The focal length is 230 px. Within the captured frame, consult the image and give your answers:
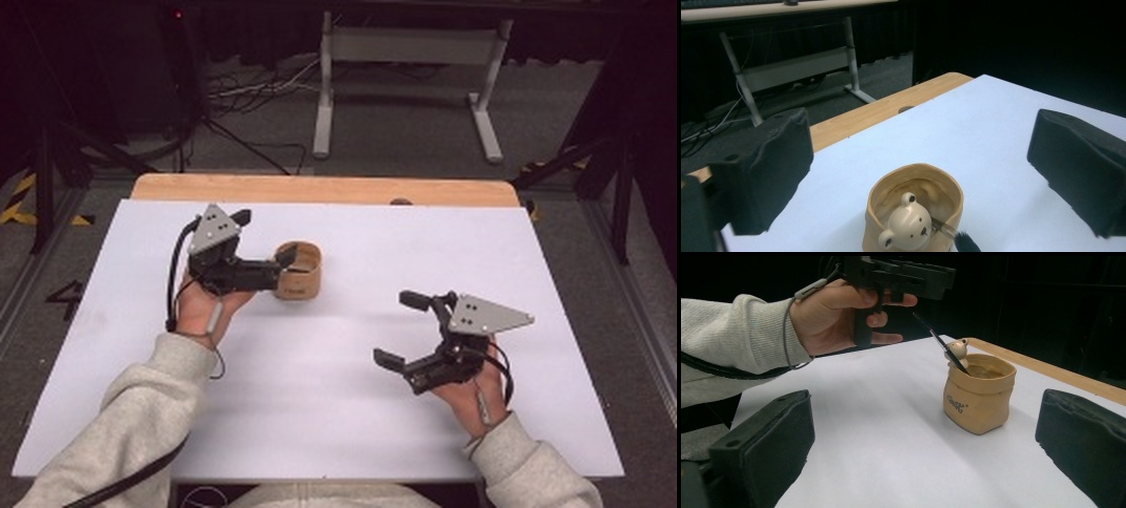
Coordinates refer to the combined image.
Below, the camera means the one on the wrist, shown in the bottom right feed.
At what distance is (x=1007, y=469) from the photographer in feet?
0.75

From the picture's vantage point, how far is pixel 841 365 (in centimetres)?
49.2

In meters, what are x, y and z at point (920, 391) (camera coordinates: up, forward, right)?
(-0.017, 0.377, 0.029)

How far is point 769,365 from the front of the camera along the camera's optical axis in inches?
11.04

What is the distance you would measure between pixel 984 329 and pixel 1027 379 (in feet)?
3.87

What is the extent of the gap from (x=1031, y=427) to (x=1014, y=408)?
4.3 centimetres

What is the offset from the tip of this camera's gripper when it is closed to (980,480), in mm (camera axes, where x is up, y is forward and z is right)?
(-88, 107, 66)

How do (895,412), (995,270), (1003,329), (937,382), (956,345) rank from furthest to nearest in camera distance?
1. (1003,329)
2. (995,270)
3. (937,382)
4. (895,412)
5. (956,345)

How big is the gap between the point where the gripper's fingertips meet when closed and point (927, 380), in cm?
30.3

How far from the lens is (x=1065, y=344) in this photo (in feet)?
4.53

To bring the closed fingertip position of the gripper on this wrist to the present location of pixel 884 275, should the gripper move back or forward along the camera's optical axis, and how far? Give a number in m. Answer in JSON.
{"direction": "forward", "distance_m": 0.085}

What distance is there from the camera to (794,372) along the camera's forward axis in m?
0.46

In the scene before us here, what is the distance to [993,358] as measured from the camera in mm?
294

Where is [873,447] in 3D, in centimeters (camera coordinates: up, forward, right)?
(-7.6, 26.4, -3.4)

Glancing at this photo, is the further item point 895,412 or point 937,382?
point 937,382

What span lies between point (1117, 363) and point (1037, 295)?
0.61 metres

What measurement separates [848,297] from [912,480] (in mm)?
193

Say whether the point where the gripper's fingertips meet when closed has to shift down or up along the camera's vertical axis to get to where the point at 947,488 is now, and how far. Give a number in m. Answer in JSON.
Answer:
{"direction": "down", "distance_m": 0.093}

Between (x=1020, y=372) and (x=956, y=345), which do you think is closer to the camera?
(x=956, y=345)

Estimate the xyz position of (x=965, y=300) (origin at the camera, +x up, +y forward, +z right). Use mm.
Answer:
(475, 1332, 362)

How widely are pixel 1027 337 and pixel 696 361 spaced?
163.2 cm

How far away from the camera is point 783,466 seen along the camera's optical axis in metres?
0.07

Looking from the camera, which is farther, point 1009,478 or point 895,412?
point 895,412

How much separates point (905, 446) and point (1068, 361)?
5.100 feet

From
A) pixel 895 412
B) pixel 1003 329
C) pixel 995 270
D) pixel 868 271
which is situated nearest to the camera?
pixel 868 271

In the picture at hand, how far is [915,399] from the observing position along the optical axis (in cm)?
35.7

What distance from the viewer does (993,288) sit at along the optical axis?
4.495 ft
